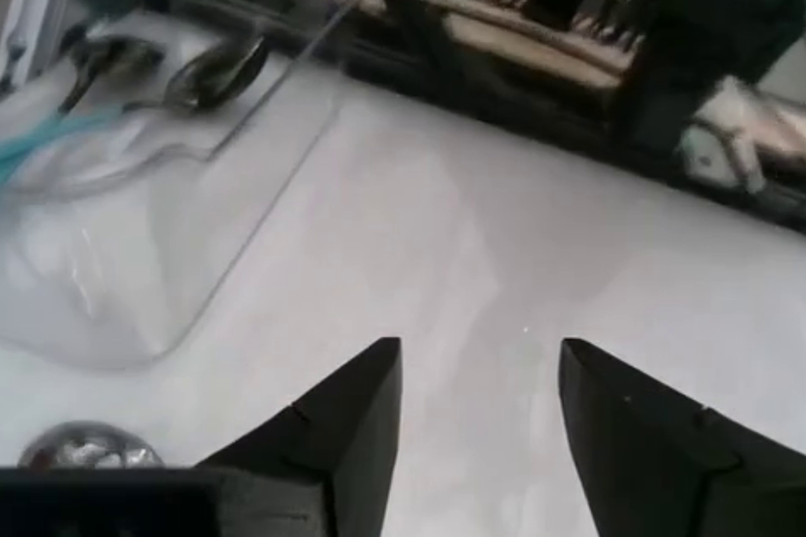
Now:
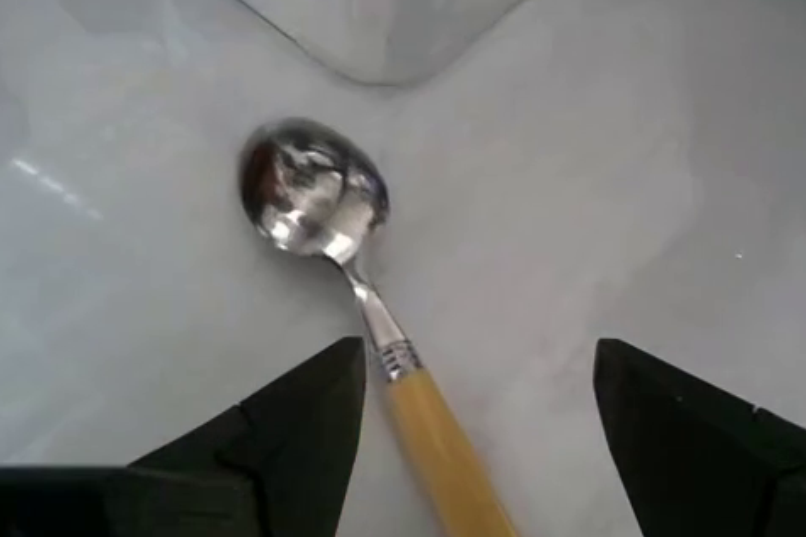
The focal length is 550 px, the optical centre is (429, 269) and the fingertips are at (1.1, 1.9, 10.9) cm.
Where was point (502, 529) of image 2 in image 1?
out of view
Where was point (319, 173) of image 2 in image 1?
[98, 459]
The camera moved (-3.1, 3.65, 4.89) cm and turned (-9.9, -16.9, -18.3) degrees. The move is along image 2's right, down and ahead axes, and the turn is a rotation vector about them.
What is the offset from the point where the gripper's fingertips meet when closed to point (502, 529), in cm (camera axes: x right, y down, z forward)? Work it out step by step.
Match in image 1: out of view, so can't triangulate
Depth by eye ≈ 13.9 cm
Right of the camera = (x - centre x) × depth / focal length = (502 - 429) × 13.9 / 550 = 1.8 cm
Down from the camera = (y - centre y) × depth / focal length = (529 - 269) × 13.9 / 550 = 6.6 cm
Offset = (right, down, depth) - fingertips = (1.8, 6.6, 13.9) - (1.1, 1.9, 10.9) = (0.7, 4.7, 3.0) cm
Would the fingertips close on that exact spot? no
